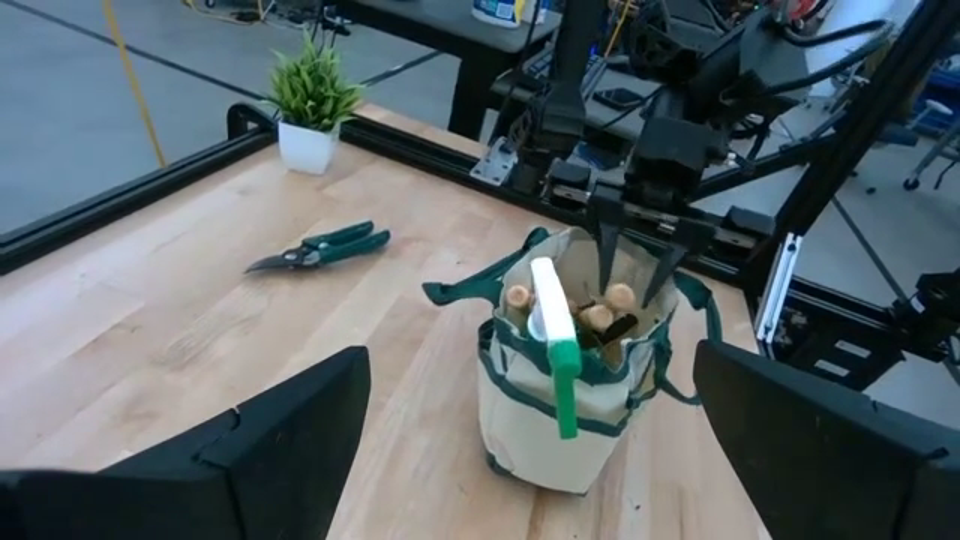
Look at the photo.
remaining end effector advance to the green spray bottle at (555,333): 5.0 inches
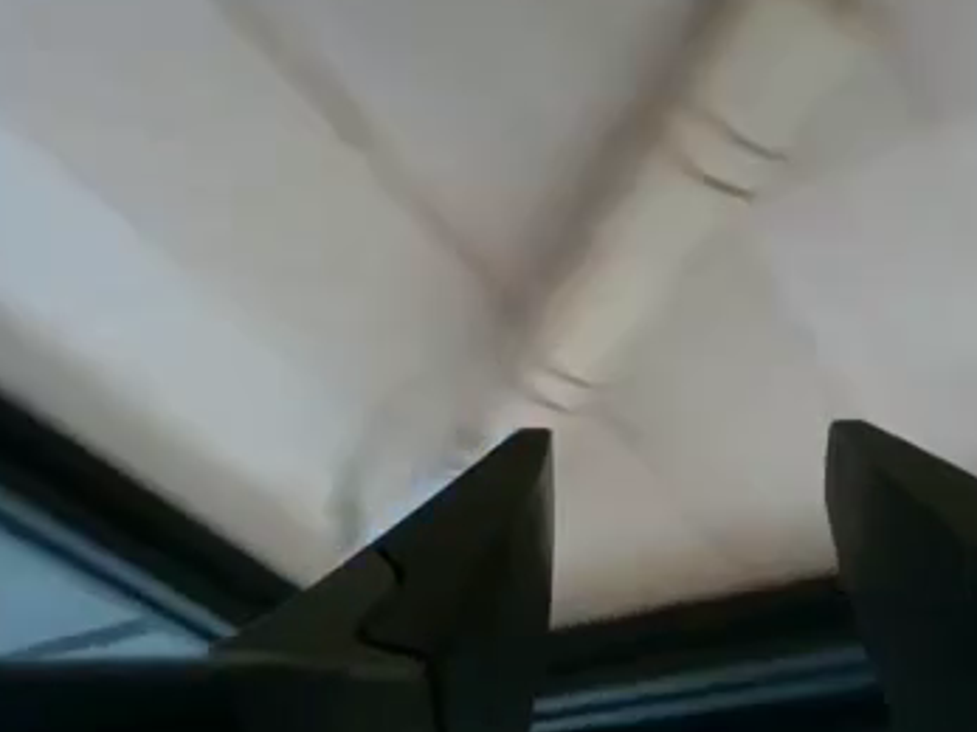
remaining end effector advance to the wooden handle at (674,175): 2.2 inches
